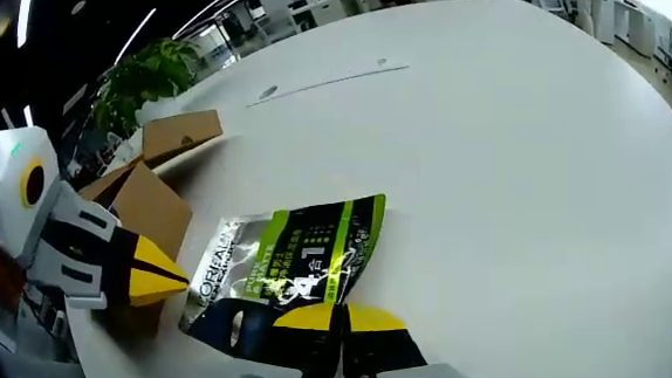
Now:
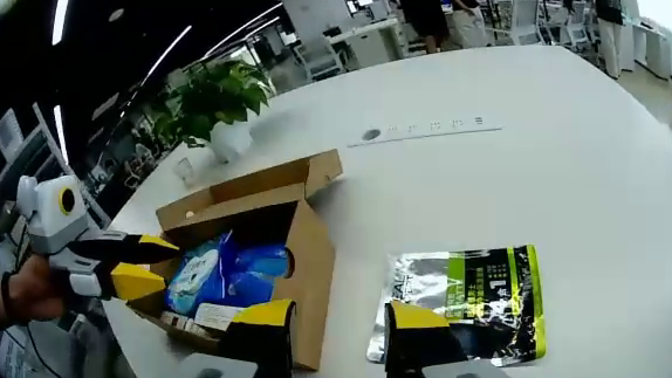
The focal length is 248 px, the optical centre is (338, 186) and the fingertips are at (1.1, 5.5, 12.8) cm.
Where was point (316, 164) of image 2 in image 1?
[164, 125]
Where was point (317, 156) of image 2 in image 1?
[173, 117]
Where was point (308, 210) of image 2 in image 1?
[148, 172]
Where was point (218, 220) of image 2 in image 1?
[102, 193]
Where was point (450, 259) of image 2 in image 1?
[273, 220]
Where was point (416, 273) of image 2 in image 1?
[239, 238]
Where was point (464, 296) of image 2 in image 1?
[267, 267]
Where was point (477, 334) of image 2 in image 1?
[267, 319]
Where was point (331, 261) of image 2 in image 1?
[184, 226]
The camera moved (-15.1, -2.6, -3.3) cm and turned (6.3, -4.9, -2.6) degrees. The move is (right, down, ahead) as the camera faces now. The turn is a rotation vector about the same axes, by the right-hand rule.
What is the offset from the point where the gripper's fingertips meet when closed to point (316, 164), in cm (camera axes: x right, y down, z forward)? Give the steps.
In image 1: (164, 125)
Lens distortion: too large to triangulate
Estimated depth ~ 27.7 cm
Right of the camera = (x - centre x) * depth / focal length = (316 - 338) * 27.7 / 248 = -2.5 cm
Down from the camera = (y - centre y) * depth / focal length = (164 - 186) * 27.7 / 248 = -2.5 cm
Offset = (right, down, depth) - fingertips = (-2.5, -2.5, 27.7) - (1.1, 5.5, 12.8) = (-3.6, -8.0, 14.9) cm
Between the fingers? no
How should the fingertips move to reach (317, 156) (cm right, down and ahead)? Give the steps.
In image 1: (173, 117)
Lens distortion: too large to triangulate
Estimated depth ~ 28.6 cm
Right of the camera = (x - centre x) * depth / focal length = (317 - 338) * 28.6 / 248 = -2.4 cm
Down from the camera = (y - centre y) * depth / focal length = (156 - 186) * 28.6 / 248 = -3.5 cm
Offset = (right, down, depth) - fingertips = (-2.4, -3.5, 28.6) - (1.1, 5.5, 12.8) = (-3.5, -9.0, 15.8) cm
Between the fingers? no
